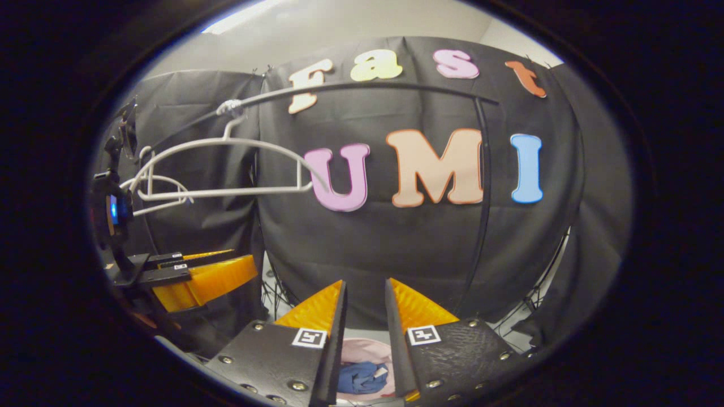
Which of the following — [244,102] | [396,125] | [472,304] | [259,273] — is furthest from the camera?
[259,273]

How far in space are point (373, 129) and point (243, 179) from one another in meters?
0.666

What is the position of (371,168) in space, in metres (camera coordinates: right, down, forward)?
(0.030, -0.165, 0.655)

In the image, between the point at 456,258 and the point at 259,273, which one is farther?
the point at 259,273

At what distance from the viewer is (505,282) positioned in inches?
23.24

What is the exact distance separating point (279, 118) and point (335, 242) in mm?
741

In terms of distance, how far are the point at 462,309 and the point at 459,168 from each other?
0.783 meters

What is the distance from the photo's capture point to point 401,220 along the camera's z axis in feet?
2.215

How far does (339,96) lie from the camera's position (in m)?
0.619

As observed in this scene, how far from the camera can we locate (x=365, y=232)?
71.9cm

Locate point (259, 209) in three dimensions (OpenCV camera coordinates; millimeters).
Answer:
(-551, 9, 849)

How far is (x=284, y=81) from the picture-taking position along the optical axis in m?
0.686

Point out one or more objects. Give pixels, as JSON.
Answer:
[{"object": "blue clothes", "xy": [360, 377]}]

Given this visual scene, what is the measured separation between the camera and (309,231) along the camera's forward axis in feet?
2.578

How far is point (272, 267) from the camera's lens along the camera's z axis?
0.895 metres

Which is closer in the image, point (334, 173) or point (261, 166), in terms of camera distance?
point (334, 173)

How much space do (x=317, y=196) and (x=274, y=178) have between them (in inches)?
10.85

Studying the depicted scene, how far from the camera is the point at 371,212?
2.301ft
